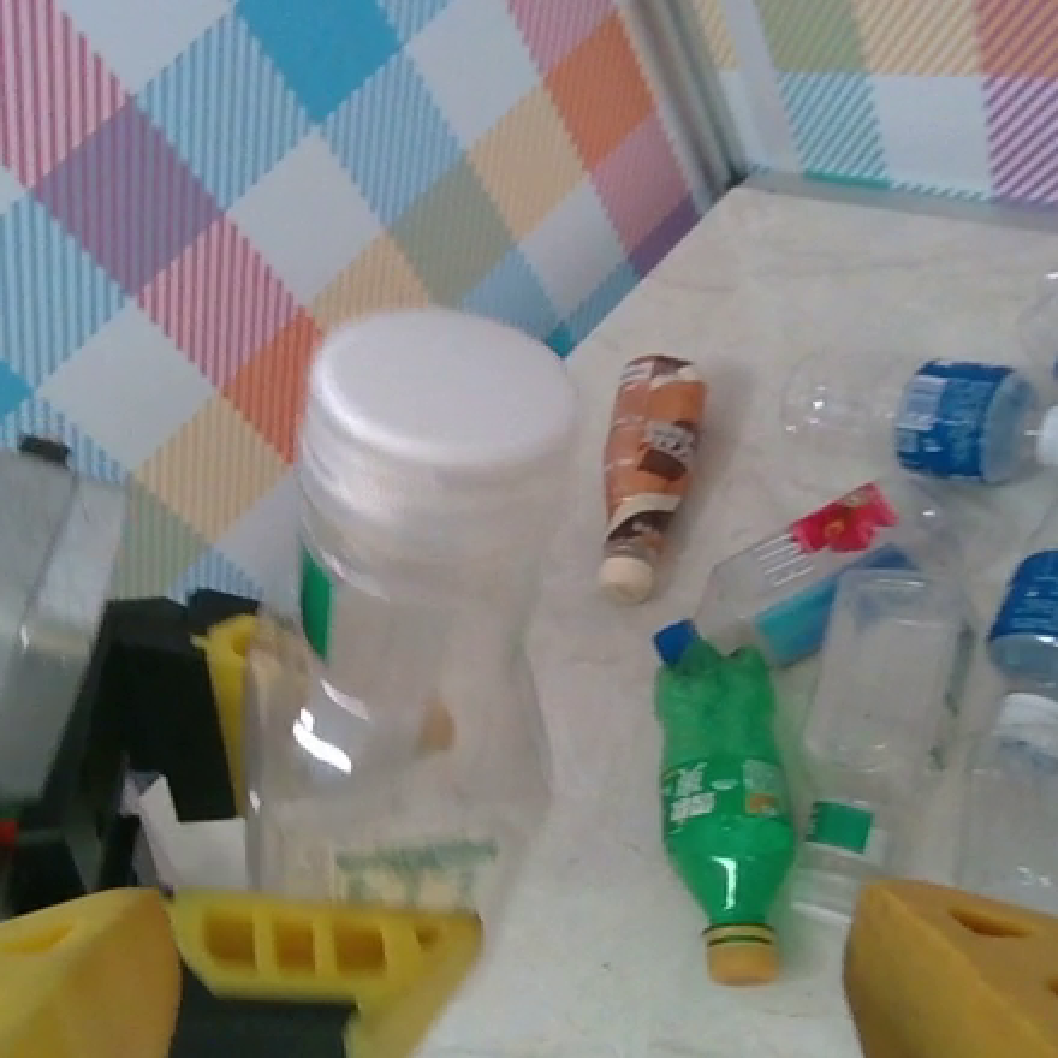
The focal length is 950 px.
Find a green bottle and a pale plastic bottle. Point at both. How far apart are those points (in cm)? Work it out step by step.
Green bottle: pixel (727, 816), depth ~ 42.6 cm
Pale plastic bottle: pixel (941, 419), depth ~ 49.3 cm
Difference across the image ~ 23.0 cm
Depth difference = 49.3 - 42.6 = 6.7 cm
Total distance = sqrt(difference across the image**2 + depth difference**2) = sqrt(23.0**2 + 6.7**2) = 24.0 cm
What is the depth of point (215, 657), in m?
0.216
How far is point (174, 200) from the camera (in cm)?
61.8
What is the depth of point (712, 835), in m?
0.427
